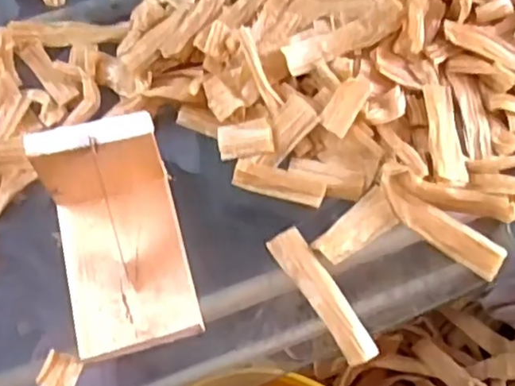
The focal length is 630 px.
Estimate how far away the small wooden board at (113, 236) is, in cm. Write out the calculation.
Endpoints: (80, 123), (141, 350)
True size ≈ 14.2 cm
Size in pixels = √((141 − 80)² + (350 − 123)²) = 235 px
Depth = focal length × true size ÷ size in pixels = 630 × 14.2 ÷ 235 = 38.1 cm
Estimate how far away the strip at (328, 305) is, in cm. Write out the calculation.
Endpoints: (278, 234), (369, 360)
True size ≈ 9.9 cm
Size in pixels = √((369 − 278)² + (360 − 234)²) = 155 px
Depth = focal length × true size ÷ size in pixels = 630 × 9.9 ÷ 155 = 40.2 cm
